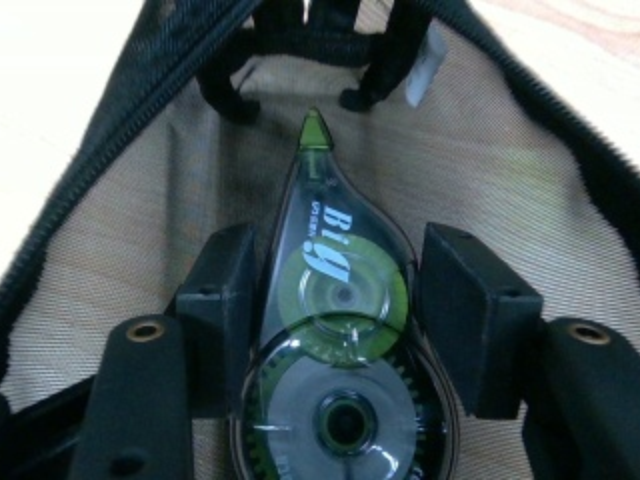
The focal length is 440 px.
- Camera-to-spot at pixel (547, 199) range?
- 6 in
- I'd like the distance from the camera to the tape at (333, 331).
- 3 in
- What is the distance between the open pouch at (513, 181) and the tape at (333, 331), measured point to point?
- 4 in
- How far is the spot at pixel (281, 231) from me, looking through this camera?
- 4 in
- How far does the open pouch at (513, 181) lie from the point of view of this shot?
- 6 in
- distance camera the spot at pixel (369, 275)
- 3 in
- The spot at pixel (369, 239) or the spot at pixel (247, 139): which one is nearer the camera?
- The spot at pixel (369, 239)
